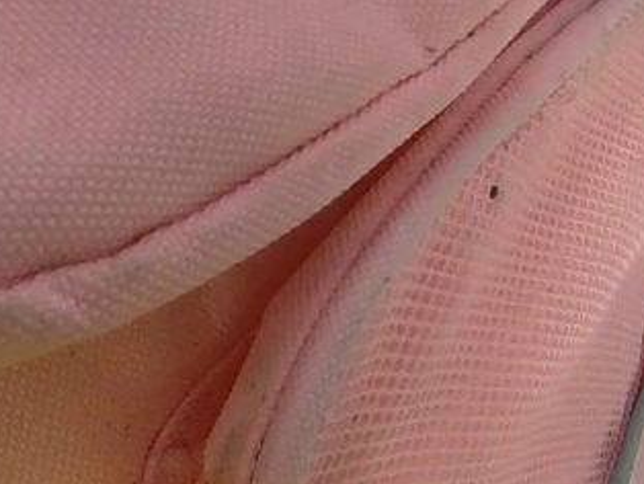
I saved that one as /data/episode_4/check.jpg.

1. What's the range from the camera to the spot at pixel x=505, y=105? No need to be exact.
11 cm
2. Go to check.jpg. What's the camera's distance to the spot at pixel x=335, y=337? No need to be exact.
9 cm
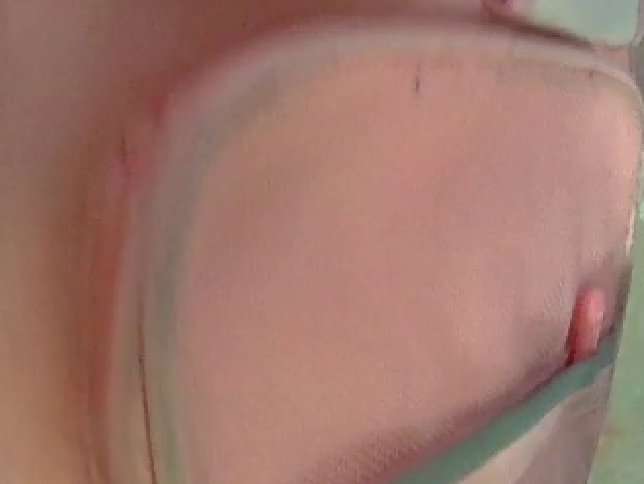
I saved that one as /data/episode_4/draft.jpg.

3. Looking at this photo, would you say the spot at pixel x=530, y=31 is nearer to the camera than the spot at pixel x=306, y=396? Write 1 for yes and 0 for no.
0
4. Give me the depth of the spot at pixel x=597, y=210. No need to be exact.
25 cm
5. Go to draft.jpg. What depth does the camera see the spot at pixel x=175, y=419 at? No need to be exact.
12 cm
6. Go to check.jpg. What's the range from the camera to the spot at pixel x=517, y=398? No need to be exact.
13 cm
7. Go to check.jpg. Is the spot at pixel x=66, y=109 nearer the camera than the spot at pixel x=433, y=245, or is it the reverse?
the spot at pixel x=66, y=109
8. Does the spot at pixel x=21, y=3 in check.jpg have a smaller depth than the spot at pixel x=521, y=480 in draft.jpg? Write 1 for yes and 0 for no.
1
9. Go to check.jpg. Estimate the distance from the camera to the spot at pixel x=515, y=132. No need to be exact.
12 cm
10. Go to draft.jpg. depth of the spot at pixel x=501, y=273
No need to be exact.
21 cm
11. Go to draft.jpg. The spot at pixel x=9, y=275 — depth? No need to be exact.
11 cm
